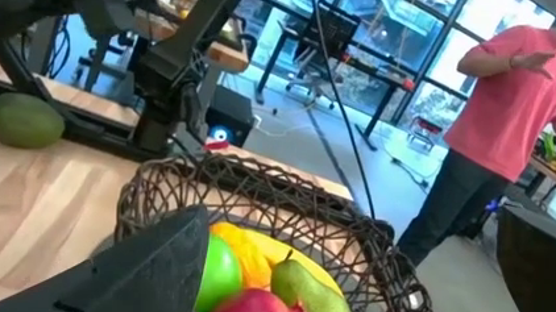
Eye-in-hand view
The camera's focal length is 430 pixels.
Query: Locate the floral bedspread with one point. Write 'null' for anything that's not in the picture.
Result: null
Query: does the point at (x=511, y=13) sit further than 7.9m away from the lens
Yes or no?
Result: No
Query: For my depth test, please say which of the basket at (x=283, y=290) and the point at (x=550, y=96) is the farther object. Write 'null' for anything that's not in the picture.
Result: The point at (x=550, y=96)
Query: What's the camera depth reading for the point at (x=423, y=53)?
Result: 4.61m
